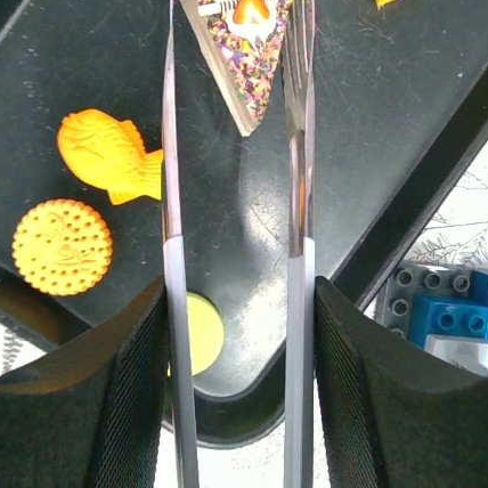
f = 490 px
Prompt: In a left-to-right scan of the image, is the round orange cookie met after or before the midpoint?
Response: Before.

Prompt: Which way should the round orange cookie slide to get closer to the centre of the photo, right or left?
Response: Right.

